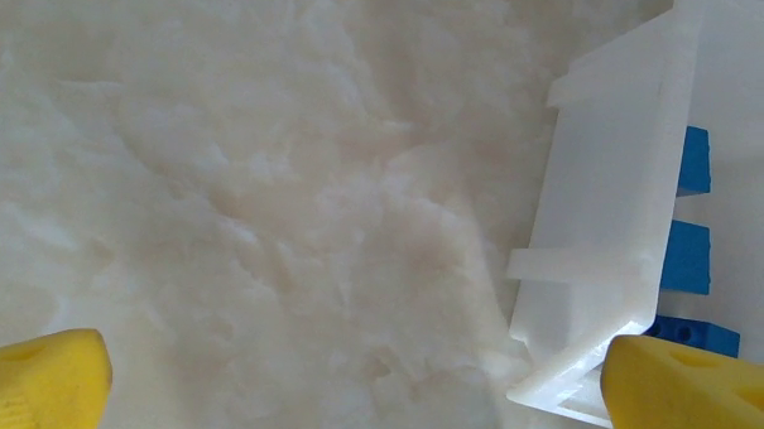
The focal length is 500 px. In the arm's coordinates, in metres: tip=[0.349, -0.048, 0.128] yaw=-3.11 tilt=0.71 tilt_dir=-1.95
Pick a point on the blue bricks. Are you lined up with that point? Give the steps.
Blue bricks: at (695, 249)
Spot straight below the gripper: (261, 310)
Offset right in the image ≈ 0.192 m
Offset up in the image ≈ 0.027 m
Image right, in the arm's axes = (cos(yaw), sin(yaw)) = (cos(-3.11), sin(-3.11)) = (-1.000, -0.032)
Image up, in the arm's axes = (-sin(yaw), cos(yaw)) = (0.032, -1.000)
Move = offset right · image right + offset up · image up = 0.192 · (-1.000, -0.032) + 0.027 · (0.032, -1.000) = (-0.191, -0.033) m
New position = tip + move = (0.349, -0.048) + (-0.191, -0.033) = (0.158, -0.081) m
Length of the move = √((-0.191)² + (-0.033)²) = 0.194 m
Lined up (within 0.02 m)? 0.194 ≥ 0.02, so no
